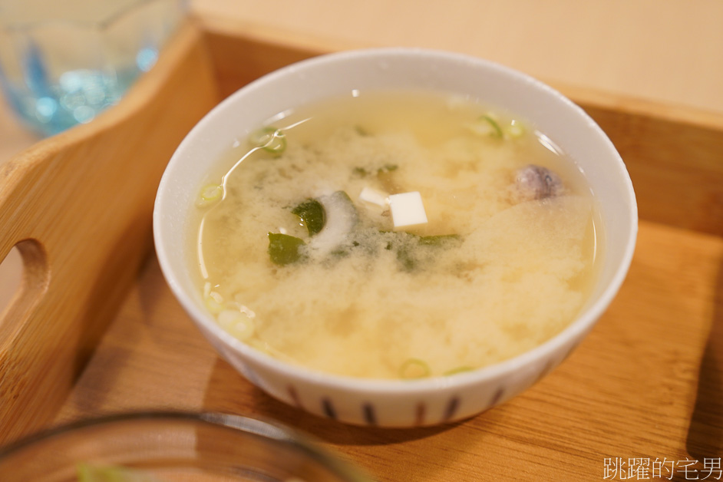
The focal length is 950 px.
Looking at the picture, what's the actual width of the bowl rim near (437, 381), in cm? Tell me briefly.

Probably around 10.5 cm.

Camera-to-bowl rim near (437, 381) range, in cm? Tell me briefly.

Its depth is about 20.2 cm.

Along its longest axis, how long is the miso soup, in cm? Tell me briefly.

Maybe 10.6 cm.

